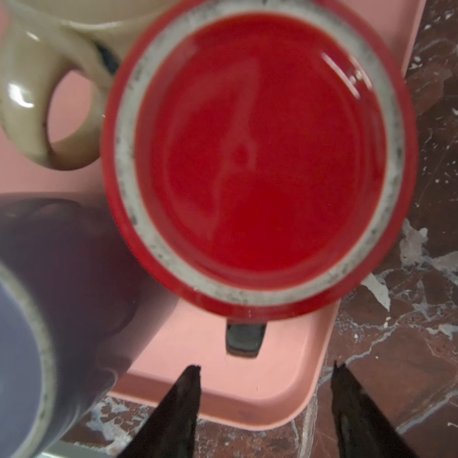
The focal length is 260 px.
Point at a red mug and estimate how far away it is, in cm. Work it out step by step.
Location: (259, 158)
Edge pixels: (145, 31), (374, 268)
Apparent size = sqrt((374 - 145)**2 + (268 - 31)**2) = 330 px
Physical size ~ 7.7 cm
Distance = focal length * physical size / apparent size = 260 * 7.7 / 330 = 6.1 cm
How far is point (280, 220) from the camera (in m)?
0.066
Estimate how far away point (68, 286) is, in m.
0.076
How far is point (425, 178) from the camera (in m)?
0.150
